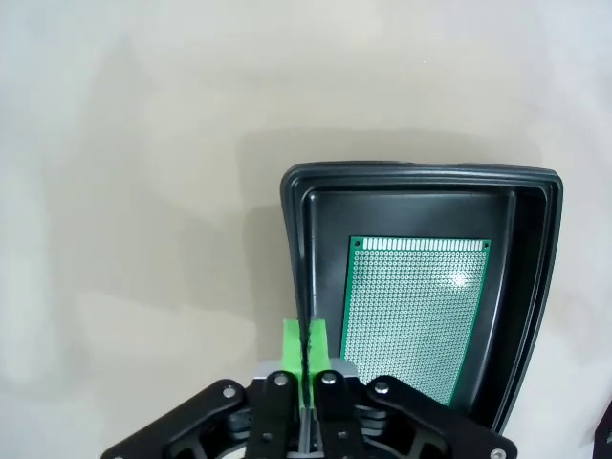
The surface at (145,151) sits 14.8 cm from the camera.
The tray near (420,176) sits 13.2 cm from the camera.
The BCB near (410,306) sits 17.0 cm from the camera.
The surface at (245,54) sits 14.1 cm from the camera.
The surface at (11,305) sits 16.1 cm from the camera.
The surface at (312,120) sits 15.1 cm from the camera.
